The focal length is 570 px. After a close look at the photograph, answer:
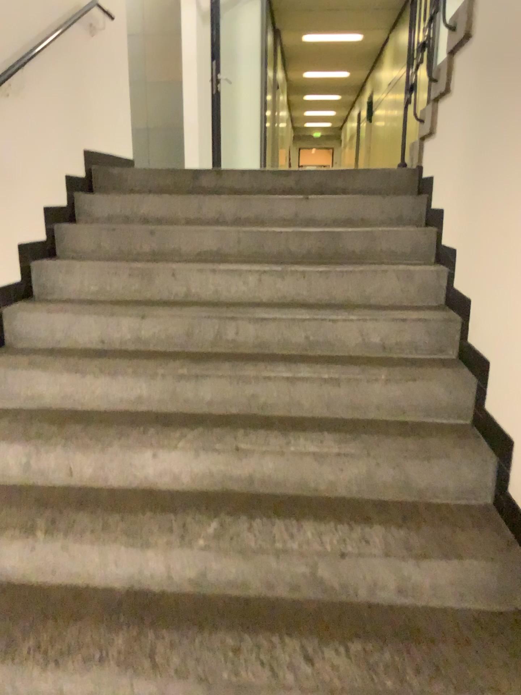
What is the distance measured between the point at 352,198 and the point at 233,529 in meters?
2.11

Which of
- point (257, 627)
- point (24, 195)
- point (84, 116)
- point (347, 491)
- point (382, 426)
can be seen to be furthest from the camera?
point (84, 116)

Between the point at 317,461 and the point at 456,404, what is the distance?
1.88ft

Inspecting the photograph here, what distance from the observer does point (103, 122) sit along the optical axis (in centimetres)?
367

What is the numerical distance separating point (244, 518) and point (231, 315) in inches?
40.6

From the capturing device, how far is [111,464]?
1905mm

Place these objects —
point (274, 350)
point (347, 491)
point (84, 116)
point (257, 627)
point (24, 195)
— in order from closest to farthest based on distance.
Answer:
point (257, 627) < point (347, 491) < point (274, 350) < point (24, 195) < point (84, 116)

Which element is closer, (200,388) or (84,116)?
(200,388)

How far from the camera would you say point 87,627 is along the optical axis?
1.53m

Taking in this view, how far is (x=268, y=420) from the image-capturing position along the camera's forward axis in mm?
2109

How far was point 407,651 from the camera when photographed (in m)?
1.45

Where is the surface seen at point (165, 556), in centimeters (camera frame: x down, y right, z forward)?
(63, -27, 166)

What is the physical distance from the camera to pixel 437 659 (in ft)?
4.69

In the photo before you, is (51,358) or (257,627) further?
(51,358)

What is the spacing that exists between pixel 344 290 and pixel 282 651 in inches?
62.3

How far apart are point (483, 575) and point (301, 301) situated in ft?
4.59

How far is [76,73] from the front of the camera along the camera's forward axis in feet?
10.4

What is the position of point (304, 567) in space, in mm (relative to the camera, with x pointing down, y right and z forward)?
(648, 127, 1633)

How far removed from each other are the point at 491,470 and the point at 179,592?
1053 millimetres

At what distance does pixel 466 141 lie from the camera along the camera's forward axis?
2248 millimetres

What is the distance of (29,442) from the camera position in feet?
6.40

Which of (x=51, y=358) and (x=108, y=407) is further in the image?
(x=51, y=358)

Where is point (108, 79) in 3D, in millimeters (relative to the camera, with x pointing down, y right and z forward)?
(-1701, -983, 3734)
